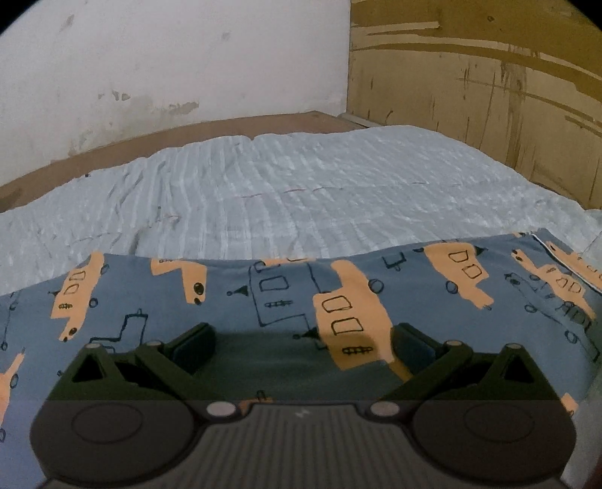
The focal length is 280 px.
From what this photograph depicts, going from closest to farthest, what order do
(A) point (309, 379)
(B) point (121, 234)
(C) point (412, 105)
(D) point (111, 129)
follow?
1. (A) point (309, 379)
2. (B) point (121, 234)
3. (C) point (412, 105)
4. (D) point (111, 129)

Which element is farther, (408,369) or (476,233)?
(476,233)

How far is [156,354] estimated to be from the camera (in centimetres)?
8.2

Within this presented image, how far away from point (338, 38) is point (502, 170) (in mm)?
1151

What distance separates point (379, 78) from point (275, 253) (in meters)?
1.139

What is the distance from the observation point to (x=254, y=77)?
108.0 centimetres

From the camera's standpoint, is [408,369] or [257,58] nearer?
[408,369]

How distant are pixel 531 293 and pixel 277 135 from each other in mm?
466

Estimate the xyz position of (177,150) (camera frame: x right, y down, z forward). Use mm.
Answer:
(-234, -196, 441)

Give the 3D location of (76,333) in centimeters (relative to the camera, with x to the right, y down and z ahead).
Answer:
(-13.6, 4.4, 11.9)

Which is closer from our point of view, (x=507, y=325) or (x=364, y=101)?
(x=507, y=325)

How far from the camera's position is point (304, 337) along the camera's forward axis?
0.136 m

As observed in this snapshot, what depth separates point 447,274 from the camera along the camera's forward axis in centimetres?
17.1

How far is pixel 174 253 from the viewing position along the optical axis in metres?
0.211

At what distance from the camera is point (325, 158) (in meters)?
0.388

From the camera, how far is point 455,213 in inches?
11.08

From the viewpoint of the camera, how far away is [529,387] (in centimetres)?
5.5

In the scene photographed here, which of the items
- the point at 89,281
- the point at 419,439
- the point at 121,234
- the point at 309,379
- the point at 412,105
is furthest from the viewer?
the point at 412,105

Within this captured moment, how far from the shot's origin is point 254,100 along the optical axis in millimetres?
1151

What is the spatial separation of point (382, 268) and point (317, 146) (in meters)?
0.318

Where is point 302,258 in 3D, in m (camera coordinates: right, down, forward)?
(-0.003, 0.000, 0.197)

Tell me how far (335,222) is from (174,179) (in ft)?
0.770

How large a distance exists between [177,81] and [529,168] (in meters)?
1.358
